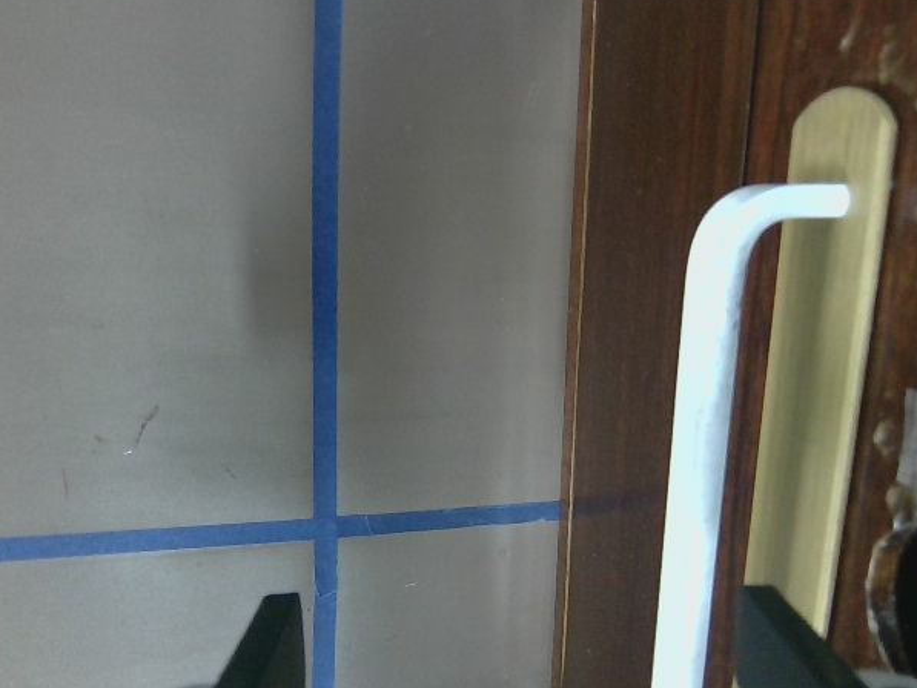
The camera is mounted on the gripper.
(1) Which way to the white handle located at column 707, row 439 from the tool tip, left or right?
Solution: right
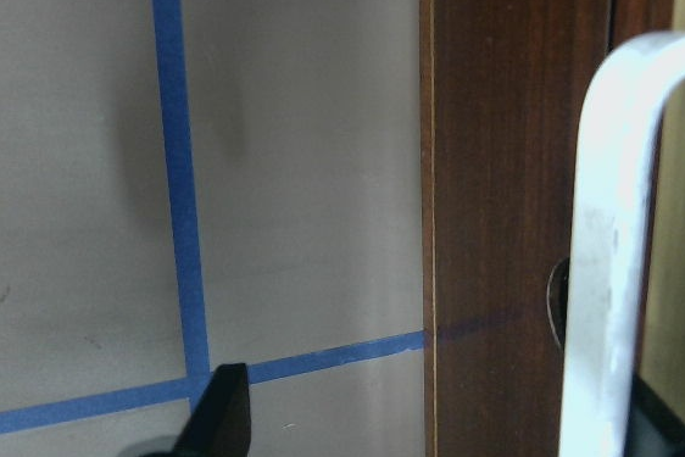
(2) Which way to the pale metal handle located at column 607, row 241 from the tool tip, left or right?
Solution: right
